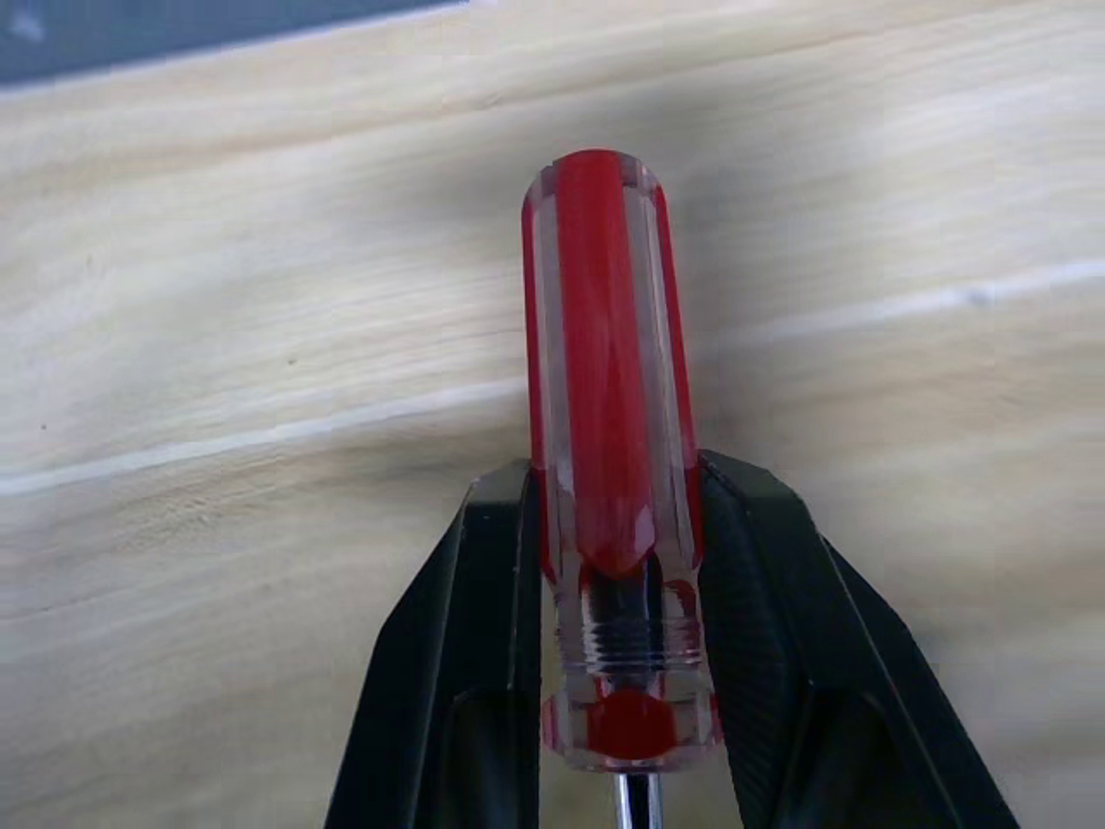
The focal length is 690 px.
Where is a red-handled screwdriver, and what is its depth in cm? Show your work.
Position in the image: (608, 449)
Edges: (584, 151), (635, 769)
Size in pixels = √((635 − 584)² + (769 − 151)²) = 620 px
Real size ≈ 8.5 cm
Distance from the camera = focal length × real size ÷ size in pixels = 690 × 8.5 ÷ 620 = 9.5 cm
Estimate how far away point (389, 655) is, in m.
0.066
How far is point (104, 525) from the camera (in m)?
0.129
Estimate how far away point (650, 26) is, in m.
0.160
